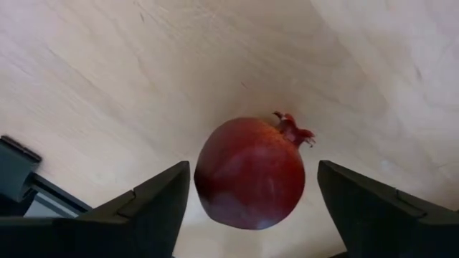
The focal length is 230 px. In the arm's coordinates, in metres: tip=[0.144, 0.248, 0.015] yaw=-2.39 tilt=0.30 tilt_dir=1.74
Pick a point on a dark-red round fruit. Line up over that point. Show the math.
Dark-red round fruit: pixel (249, 175)
Going straight down, the gripper lands at: (253, 169)
Offset right in the picture: about 0.000 m
Offset up in the picture: about 0.018 m, ignoring height (the point only appears below the landing spot because of the viewpoint)
Picture right, in the arm's axes = (cos(yaw), sin(yaw)) = (cos(-2.39), sin(-2.39)) = (-0.731, -0.683)
Picture up, in the arm's axes = (-sin(yaw), cos(yaw)) = (0.683, -0.731)
Move = offset right * picture right + offset up * picture up = 0.000 * (-0.731, -0.683) + 0.018 * (0.683, -0.731) = (0.012, -0.013) m
Goal = tip + move = (0.144, 0.248) + (0.012, -0.013) = (0.156, 0.235) m
Distance to move = sqrt(0.012^2 + (-0.013)^2) = 0.018 m
Lined up already (within 0.02 m)? 0.018 < 0.02, so yes
